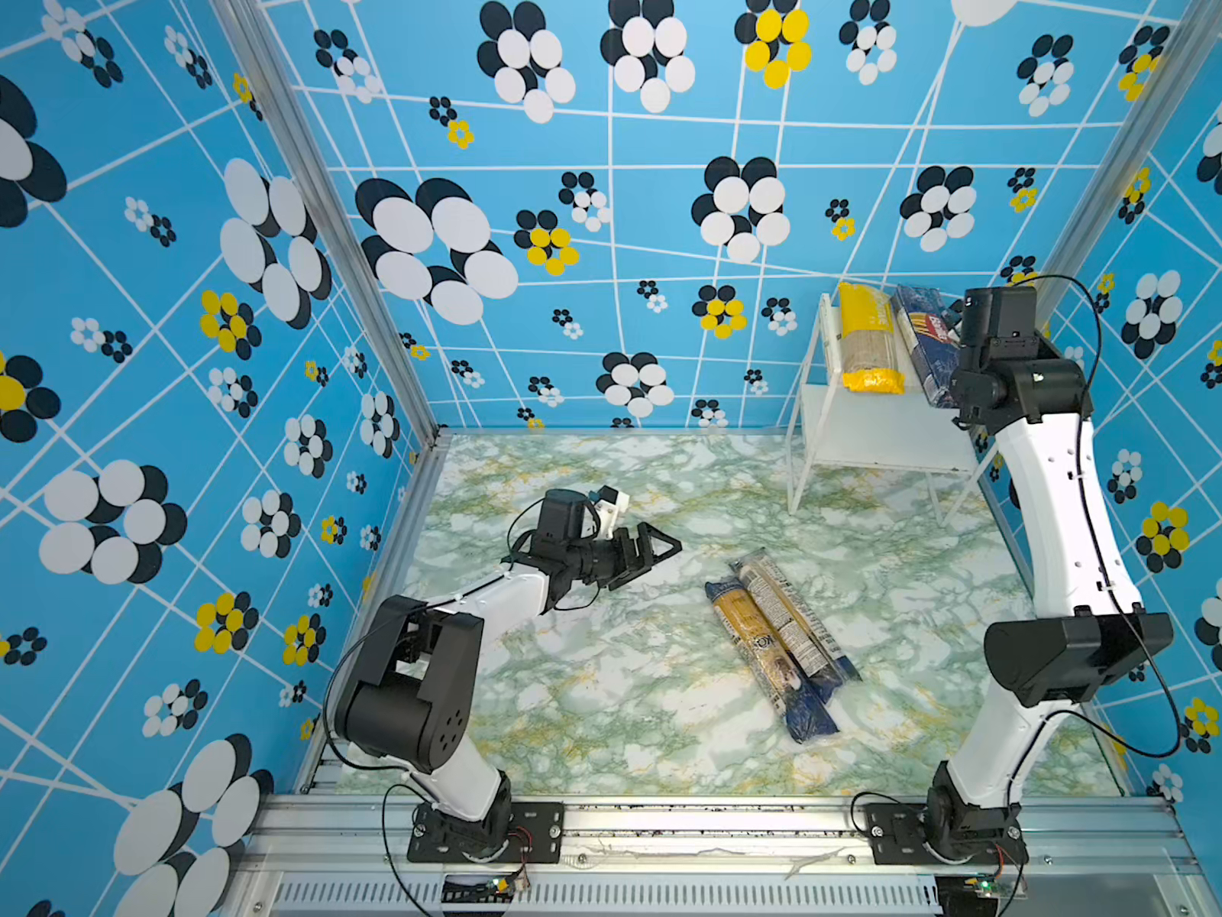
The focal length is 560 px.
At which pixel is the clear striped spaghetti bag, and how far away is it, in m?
(821, 658), 0.874 m
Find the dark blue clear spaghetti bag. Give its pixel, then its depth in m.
(806, 713), 0.817 m
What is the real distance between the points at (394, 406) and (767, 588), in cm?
81.1
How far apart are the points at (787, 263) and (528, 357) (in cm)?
52.5
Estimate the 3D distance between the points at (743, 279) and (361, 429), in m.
0.737
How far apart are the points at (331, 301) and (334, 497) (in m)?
0.322
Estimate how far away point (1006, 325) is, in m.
0.558
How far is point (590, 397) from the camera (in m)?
1.206
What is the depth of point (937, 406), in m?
0.786
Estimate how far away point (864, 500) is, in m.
1.109
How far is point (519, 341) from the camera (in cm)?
109.2
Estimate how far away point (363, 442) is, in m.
1.022
